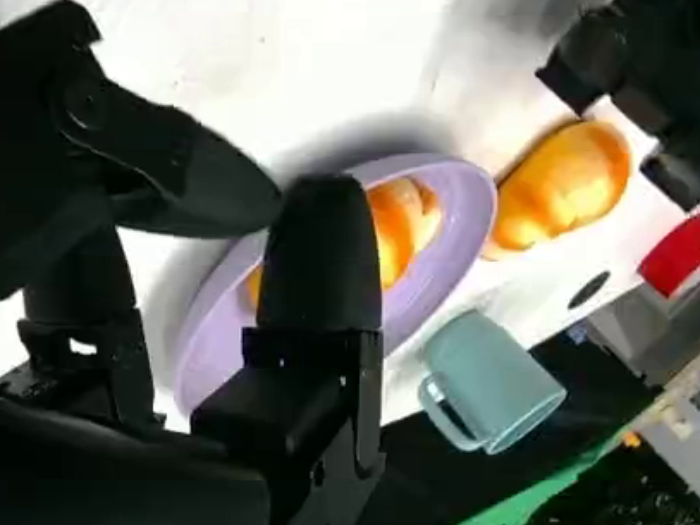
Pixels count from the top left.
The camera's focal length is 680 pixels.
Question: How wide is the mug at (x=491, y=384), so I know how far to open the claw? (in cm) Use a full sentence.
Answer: The physical width of the mug at (x=491, y=384) comes out to 11.1 cm.

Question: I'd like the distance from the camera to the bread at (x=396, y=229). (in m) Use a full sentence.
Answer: Measured from the camera, the bread at (x=396, y=229) is 0.282 m away.

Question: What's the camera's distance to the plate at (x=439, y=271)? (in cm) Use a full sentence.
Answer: The z-distance from the camera to the plate at (x=439, y=271) is 40.2 cm.

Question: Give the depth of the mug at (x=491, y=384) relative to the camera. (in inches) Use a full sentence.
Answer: The z-distance from the camera to the mug at (x=491, y=384) is 20.1 in.

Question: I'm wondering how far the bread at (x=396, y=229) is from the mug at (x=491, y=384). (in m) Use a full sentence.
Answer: Taking depth into account, the mug at (x=491, y=384) and the bread at (x=396, y=229) are 0.267 m apart.

